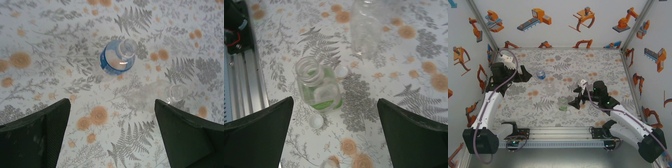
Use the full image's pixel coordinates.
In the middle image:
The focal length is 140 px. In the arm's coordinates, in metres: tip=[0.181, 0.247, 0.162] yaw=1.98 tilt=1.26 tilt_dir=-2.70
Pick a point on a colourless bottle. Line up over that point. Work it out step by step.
Colourless bottle: pixel (365, 28)
Going straight down, the gripper lands at: (342, 120)
Error right in the picture: about 0.049 m
Error up in the picture: about 0.154 m
Picture right, in the arm's axes = (cos(yaw), sin(yaw)) = (cos(1.98), sin(1.98)) = (-0.398, 0.917)
Picture up, in the arm's axes = (-sin(yaw), cos(yaw)) = (-0.917, -0.398)
Move = error right * picture right + error up * picture up = 0.049 * (-0.398, 0.917) + 0.154 * (-0.917, -0.398) = (-0.161, -0.016) m
Goal = tip + move = (0.181, 0.247) + (-0.161, -0.016) = (0.020, 0.231) m
Length of the move = sqrt((-0.161)^2 + (-0.016)^2) = 0.162 m
Lined up already (within 0.02 m)? 0.162 >= 0.02, so no
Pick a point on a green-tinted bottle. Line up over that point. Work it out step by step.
Green-tinted bottle: pixel (316, 86)
Going straight down, the gripper lands at: (342, 120)
Error right in the picture: about -0.026 m
Error up in the picture: about 0.025 m
Picture right, in the arm's axes = (cos(yaw), sin(yaw)) = (cos(1.98), sin(1.98)) = (-0.398, 0.917)
Picture up, in the arm's axes = (-sin(yaw), cos(yaw)) = (-0.917, -0.398)
Move = error right * picture right + error up * picture up = -0.026 * (-0.398, 0.917) + 0.025 * (-0.917, -0.398) = (-0.013, -0.034) m
Goal = tip + move = (0.181, 0.247) + (-0.013, -0.034) = (0.168, 0.213) m
Length of the move = sqrt((-0.013)^2 + (-0.034)^2) = 0.036 m
Lined up already (within 0.02 m)? 0.036 >= 0.02, so no
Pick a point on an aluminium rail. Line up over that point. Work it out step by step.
Aluminium rail: pixel (241, 70)
Going straight down, the gripper lands at: (342, 120)
Error right in the picture: about -0.267 m
Error up in the picture: about 0.129 m
Picture right, in the arm's axes = (cos(yaw), sin(yaw)) = (cos(1.98), sin(1.98)) = (-0.398, 0.917)
Picture up, in the arm's axes = (-sin(yaw), cos(yaw)) = (-0.917, -0.398)
Move = error right * picture right + error up * picture up = -0.267 * (-0.398, 0.917) + 0.129 * (-0.917, -0.398) = (-0.012, -0.296) m
Goal = tip + move = (0.181, 0.247) + (-0.012, -0.296) = (0.169, -0.049) m
Length of the move = sqrt((-0.012)^2 + (-0.296)^2) = 0.296 m
Lined up already (within 0.02 m)? 0.296 >= 0.02, so no
